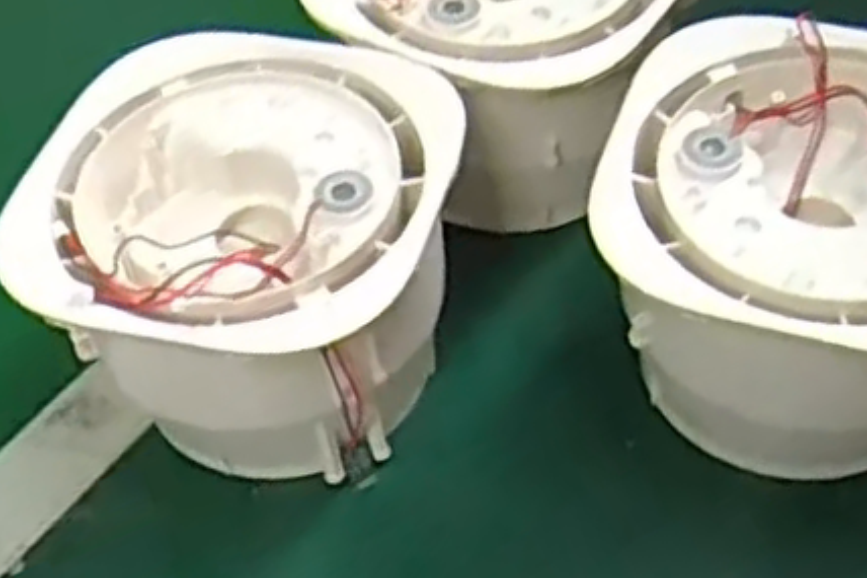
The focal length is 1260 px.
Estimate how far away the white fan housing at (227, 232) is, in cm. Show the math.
Opposite edges: (0, 258), (444, 258)
Physical size ≈ 16.3 cm
Size in pixels = 444 - 0 = 444 px
Distance = focal length · physical size / size in pixels = 1260 · 16.3 / 444 = 46.3 cm
